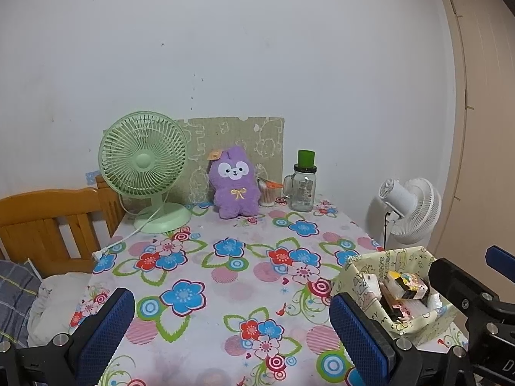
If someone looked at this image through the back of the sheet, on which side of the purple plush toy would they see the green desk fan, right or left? Right
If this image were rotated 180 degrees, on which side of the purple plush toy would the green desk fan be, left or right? Right
